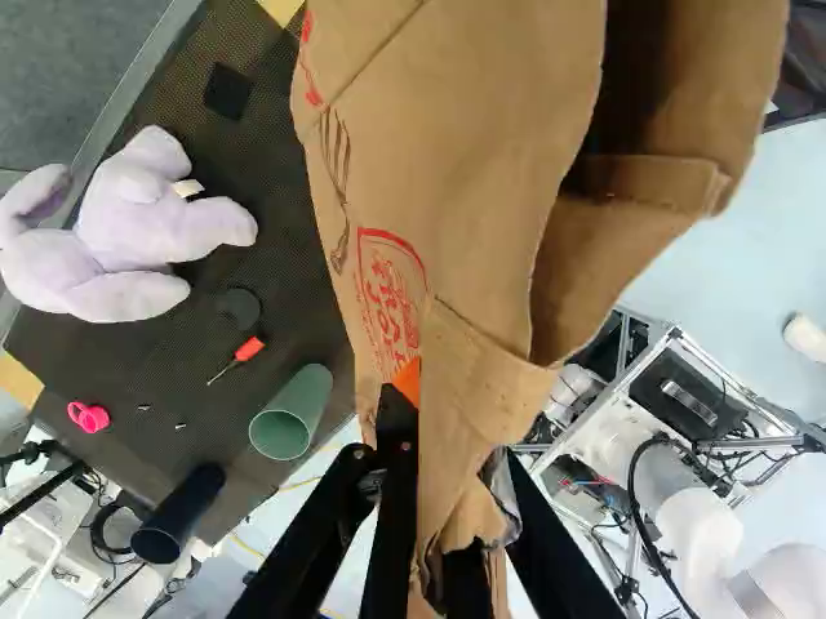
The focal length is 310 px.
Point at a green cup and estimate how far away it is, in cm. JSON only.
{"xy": [282, 431], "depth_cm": 48.3}
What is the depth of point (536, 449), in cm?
83.5
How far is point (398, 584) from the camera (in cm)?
8.1
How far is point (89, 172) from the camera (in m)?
0.485
